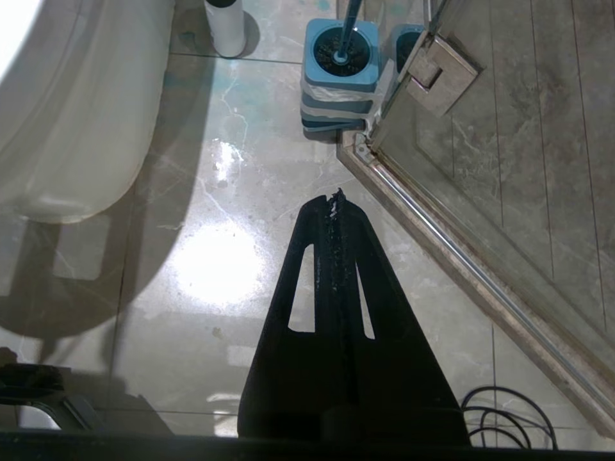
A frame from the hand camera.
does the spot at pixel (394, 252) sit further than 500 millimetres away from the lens Yes.
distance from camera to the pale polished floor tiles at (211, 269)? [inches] ~25 inches.
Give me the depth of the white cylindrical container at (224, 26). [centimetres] ~66 centimetres.
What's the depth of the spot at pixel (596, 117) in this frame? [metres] ~0.36 metres.
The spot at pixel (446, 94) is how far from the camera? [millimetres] ~464 millimetres.
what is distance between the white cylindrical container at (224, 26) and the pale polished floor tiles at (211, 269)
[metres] ~0.39 metres.
